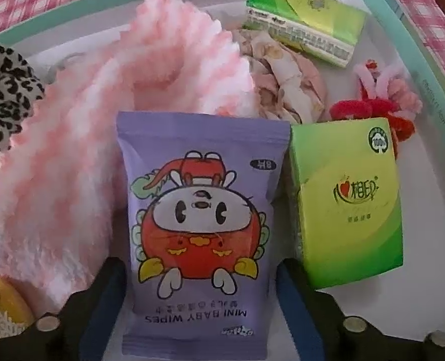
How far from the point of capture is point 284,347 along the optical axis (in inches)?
4.84

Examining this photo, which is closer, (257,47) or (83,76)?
(83,76)

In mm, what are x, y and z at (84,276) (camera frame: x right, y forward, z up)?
(-53, 107, -37)

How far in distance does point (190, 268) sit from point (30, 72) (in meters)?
0.124

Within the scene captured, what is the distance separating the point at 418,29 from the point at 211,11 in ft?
0.515

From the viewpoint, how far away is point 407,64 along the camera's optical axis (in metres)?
0.148

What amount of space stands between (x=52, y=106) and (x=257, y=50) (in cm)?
10.0

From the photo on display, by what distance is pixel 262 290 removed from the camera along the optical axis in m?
0.111

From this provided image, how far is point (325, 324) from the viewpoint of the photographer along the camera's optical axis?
77 mm

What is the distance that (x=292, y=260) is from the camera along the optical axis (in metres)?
0.113

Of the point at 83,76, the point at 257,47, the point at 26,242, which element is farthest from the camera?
the point at 257,47

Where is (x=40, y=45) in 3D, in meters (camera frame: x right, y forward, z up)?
(-0.124, 0.175, 0.095)

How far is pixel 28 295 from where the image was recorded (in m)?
0.113

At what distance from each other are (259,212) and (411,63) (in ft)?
0.424

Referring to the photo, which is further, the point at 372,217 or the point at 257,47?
the point at 257,47

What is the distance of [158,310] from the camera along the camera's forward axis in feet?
0.350

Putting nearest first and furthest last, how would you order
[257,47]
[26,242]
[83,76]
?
1. [26,242]
2. [83,76]
3. [257,47]

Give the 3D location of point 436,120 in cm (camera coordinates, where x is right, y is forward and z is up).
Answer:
(11.6, 13.7, 3.2)

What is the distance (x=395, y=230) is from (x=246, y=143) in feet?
0.232

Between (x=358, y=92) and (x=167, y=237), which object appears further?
(x=358, y=92)

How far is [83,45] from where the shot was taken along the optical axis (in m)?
0.178

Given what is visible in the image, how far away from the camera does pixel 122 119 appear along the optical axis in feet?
0.351

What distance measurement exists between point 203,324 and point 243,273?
2.6cm
